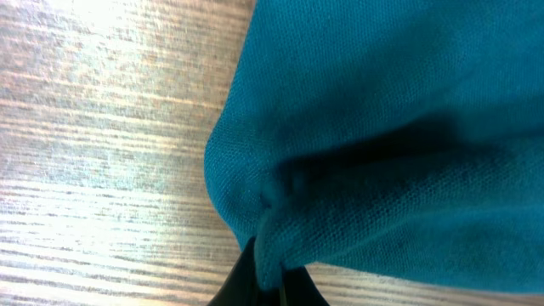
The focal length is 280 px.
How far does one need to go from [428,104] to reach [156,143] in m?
0.10

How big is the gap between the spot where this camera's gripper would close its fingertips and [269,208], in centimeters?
1.5

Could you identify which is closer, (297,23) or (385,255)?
(297,23)

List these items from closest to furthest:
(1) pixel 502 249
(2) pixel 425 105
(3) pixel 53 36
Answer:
1. (3) pixel 53 36
2. (2) pixel 425 105
3. (1) pixel 502 249

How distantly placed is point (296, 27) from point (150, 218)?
87 millimetres

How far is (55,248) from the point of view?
4.03 inches

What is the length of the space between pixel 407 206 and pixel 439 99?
1.71 inches

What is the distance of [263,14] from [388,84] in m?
0.05

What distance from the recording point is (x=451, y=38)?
9.7 cm

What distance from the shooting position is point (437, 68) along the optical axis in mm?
99

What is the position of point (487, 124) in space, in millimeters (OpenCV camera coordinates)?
(89, -12, 112)

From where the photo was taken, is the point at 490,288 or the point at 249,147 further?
the point at 490,288

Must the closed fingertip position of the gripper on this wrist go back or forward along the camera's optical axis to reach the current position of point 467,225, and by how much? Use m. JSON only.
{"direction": "forward", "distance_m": 0.022}

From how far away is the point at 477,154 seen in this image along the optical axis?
10.8 centimetres

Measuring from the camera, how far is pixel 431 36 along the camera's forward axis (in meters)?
0.10

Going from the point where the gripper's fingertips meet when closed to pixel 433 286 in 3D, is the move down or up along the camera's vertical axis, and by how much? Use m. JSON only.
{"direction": "down", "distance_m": 0.030}

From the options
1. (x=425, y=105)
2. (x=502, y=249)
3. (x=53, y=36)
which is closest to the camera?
(x=53, y=36)

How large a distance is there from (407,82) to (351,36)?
26 mm

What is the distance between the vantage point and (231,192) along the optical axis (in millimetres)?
98

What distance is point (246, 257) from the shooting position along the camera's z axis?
0.08 meters

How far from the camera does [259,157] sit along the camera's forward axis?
97 millimetres

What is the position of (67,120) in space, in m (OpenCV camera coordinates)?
(-0.068, -0.011, 0.090)

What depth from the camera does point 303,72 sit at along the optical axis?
97 mm

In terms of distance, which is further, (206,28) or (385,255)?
(385,255)

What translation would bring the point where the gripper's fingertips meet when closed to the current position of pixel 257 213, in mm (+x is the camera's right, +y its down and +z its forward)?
(-4, -12, 4)

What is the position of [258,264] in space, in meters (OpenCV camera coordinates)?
(-0.004, 0.029, 0.073)
